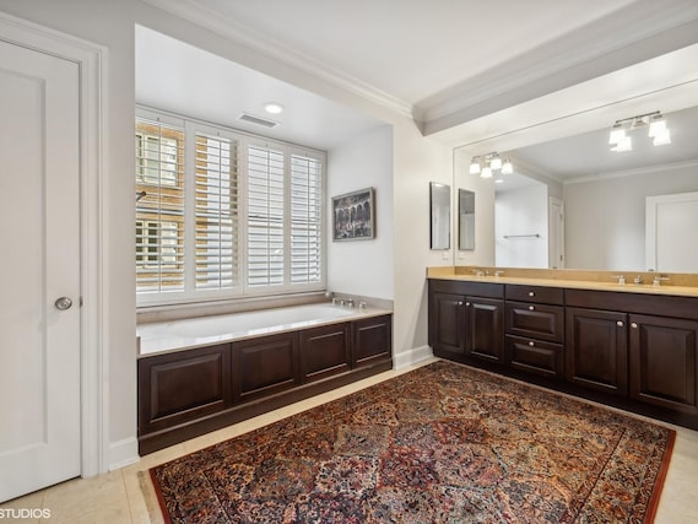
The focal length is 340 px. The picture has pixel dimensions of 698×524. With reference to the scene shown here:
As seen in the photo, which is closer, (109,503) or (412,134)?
(109,503)

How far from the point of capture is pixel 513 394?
272 cm

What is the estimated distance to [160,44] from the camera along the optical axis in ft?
6.63

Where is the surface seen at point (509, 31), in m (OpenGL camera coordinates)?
(1.07, 1.54, -2.31)

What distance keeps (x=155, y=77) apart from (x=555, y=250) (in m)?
3.61

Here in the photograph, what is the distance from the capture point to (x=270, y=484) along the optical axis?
1.67 m

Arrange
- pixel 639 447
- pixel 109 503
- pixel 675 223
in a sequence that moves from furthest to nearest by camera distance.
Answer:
1. pixel 675 223
2. pixel 639 447
3. pixel 109 503

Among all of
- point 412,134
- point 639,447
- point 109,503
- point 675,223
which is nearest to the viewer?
point 109,503

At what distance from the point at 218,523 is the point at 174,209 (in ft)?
7.82

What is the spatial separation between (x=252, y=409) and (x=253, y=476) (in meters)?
0.66

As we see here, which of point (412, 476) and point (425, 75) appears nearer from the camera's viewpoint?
point (412, 476)

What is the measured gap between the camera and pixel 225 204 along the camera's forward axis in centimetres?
324

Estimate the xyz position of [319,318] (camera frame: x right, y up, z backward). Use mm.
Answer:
(-307, -584, -3534)

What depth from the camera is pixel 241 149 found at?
332cm

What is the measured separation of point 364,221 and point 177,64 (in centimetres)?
202

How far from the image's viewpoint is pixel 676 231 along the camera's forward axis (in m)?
2.61

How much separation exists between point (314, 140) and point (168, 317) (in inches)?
88.8

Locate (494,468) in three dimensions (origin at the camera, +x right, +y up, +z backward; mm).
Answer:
(760, -1075, -1800)

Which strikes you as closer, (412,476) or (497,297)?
(412,476)

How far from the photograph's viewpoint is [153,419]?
1949 mm

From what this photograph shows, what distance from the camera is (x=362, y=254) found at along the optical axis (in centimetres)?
360

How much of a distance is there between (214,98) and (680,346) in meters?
3.69

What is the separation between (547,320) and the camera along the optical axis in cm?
282
